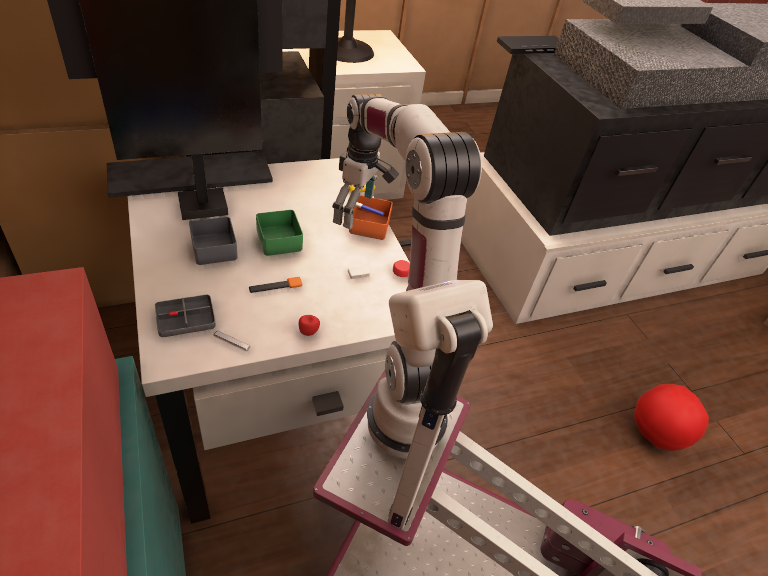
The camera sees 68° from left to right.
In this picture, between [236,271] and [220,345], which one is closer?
[220,345]

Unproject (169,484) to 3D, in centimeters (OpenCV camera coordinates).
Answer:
(-61.0, 55.9, 160.5)

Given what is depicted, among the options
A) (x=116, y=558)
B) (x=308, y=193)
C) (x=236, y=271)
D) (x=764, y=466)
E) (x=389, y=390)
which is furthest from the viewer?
(x=764, y=466)

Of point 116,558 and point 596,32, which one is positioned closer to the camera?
point 116,558

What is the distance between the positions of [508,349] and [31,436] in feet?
6.396

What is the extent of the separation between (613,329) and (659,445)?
2.109 ft

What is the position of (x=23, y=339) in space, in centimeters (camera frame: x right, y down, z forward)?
(-55.9, 8.0, 87.6)

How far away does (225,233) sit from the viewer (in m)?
1.598

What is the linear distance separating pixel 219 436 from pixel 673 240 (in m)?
2.063

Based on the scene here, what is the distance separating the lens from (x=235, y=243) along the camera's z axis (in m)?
1.492

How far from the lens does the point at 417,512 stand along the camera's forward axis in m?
1.071

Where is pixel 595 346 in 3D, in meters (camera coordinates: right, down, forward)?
(0.939, 0.260, 2.507)

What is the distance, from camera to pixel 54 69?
1.668 metres

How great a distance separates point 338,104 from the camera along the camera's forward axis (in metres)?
2.568

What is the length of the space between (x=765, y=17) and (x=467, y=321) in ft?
7.801

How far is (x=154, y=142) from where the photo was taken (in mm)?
1400

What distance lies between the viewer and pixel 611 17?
2.021m

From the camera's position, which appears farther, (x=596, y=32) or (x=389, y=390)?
(x=596, y=32)

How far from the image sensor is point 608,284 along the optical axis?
8.350ft

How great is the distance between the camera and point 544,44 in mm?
2298

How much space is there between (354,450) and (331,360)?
1.053 feet

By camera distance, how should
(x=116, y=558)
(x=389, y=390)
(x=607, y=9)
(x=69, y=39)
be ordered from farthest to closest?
1. (x=607, y=9)
2. (x=69, y=39)
3. (x=389, y=390)
4. (x=116, y=558)

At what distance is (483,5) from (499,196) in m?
1.743
